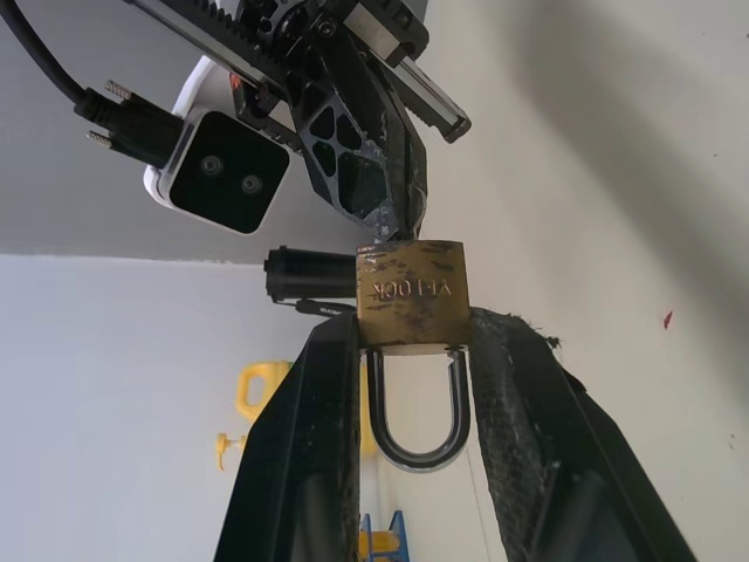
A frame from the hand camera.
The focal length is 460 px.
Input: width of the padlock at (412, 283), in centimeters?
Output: Approximately 2.1 cm
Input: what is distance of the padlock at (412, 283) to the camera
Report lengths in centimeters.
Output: Approximately 9.6 cm
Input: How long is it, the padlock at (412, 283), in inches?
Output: Approximately 2.0 in
